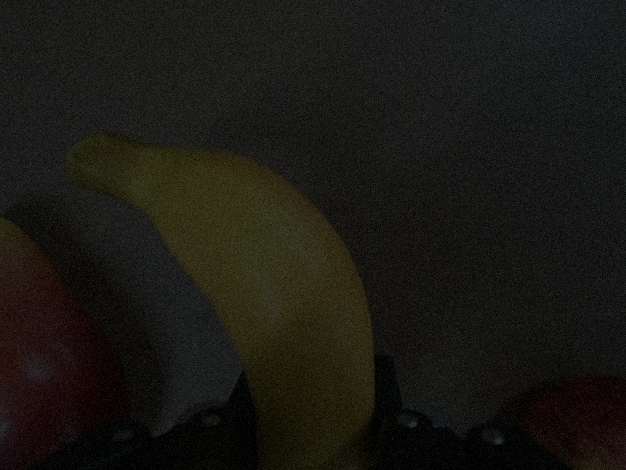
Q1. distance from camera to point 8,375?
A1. 179 mm from the camera.

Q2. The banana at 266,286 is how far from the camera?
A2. Approximately 113 mm.

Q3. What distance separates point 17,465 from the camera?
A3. Its depth is about 182 mm.

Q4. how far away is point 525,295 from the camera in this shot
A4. Its depth is about 212 mm.

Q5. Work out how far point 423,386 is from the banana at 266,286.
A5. About 136 mm, straight-line.

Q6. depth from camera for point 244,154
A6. It's 217 mm away.

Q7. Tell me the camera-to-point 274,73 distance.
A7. It's about 214 mm away.

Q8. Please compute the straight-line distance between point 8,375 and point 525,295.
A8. I get 206 mm.

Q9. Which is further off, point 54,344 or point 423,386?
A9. That's point 423,386.

